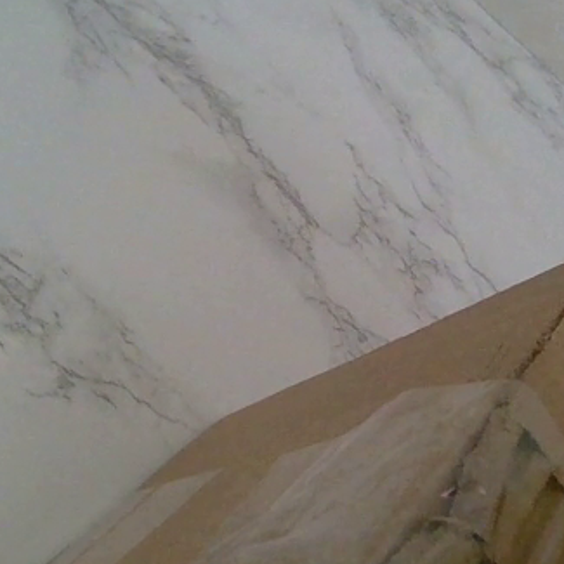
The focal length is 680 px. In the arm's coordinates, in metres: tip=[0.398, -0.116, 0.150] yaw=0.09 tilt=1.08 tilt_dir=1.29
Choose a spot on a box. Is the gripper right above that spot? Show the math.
Box: at (351, 537)
Going straight down, the gripper lands at: (323, 486)
Gap right in the picture: about -0.004 m
Gap up in the picture: about -0.008 m
Picture right, in the arm's axes = (cos(yaw), sin(yaw)) = (cos(0.09), sin(0.09)) = (0.996, 0.090)
Picture up, in the arm's axes = (-sin(yaw), cos(yaw)) = (-0.090, 0.996)
Move = gap right * picture right + gap up * picture up = -0.004 * (0.996, 0.090) + (-0.008) * (-0.090, 0.996) = (-0.003, -0.008) m
New position = tip + move = (0.398, -0.116) + (-0.003, -0.008) = (0.395, -0.124) m
Distance to move = sqrt((-0.003)^2 + (-0.008)^2) = 0.009 m
Lined up (within 0.02 m)? 0.009 < 0.02, so yes
